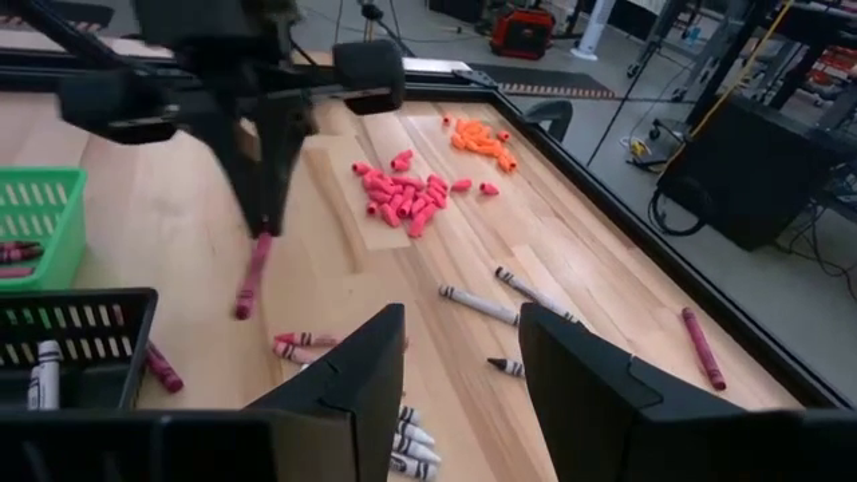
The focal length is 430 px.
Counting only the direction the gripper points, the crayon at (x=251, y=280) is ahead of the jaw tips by 0.20 meters.
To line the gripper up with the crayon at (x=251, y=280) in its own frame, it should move 0.14 meters to the left and 0.09 meters down.
